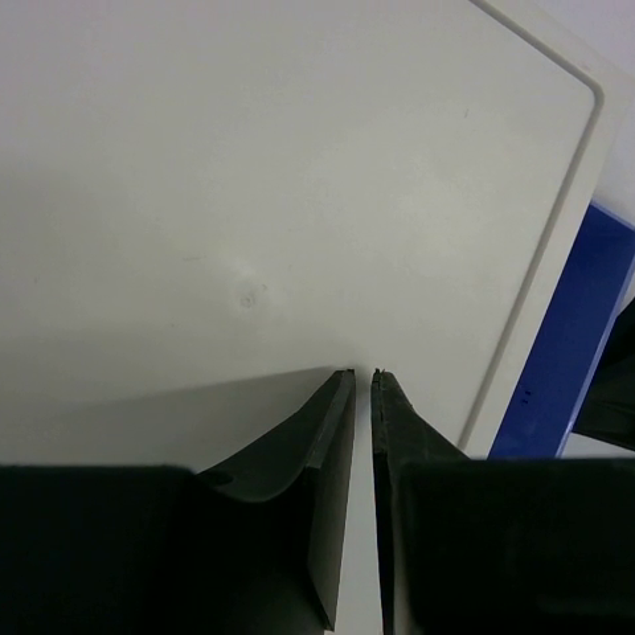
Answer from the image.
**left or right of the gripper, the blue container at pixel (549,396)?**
For alignment with the blue container, the direction of travel is right.

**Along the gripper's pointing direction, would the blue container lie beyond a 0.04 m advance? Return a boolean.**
True

